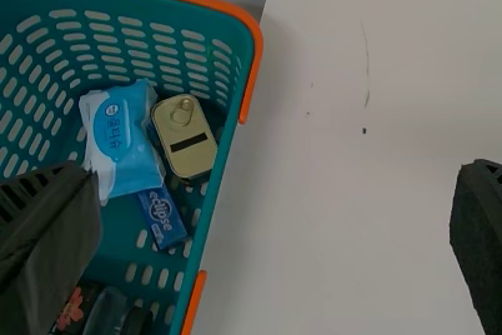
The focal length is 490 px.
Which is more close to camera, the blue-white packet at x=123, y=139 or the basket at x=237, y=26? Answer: basket
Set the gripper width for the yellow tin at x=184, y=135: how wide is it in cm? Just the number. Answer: 5.6
